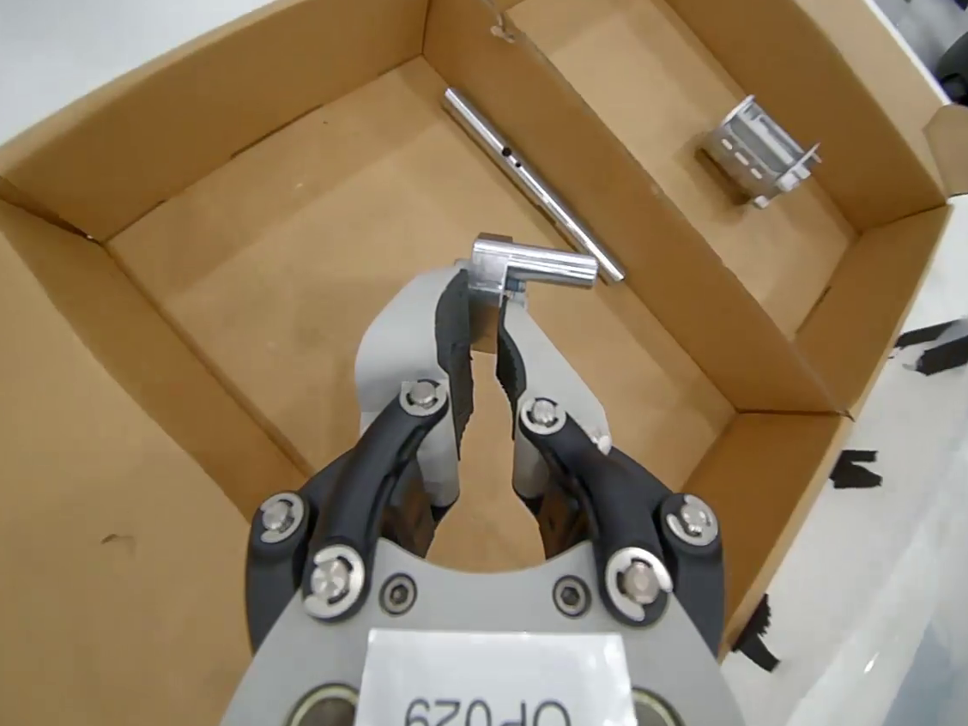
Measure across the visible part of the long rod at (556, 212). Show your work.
Physical size ≈ 15.2 cm
Edge pixels: (445, 91), (620, 282)
Size in pixels = √((620 − 445)² + (282 − 91)²) = 259 px
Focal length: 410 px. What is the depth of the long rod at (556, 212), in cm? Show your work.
Depth = focal length × physical size ÷ size in pixels = 410 × 15.2 ÷ 259 = 24.1 cm
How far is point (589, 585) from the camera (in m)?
0.062
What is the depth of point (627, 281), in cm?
25.3
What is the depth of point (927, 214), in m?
0.276
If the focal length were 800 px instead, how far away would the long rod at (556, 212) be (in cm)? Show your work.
Depth = focal length × physical size ÷ size in pixels = 800 × 15.2 ÷ 259 = 46.9 cm
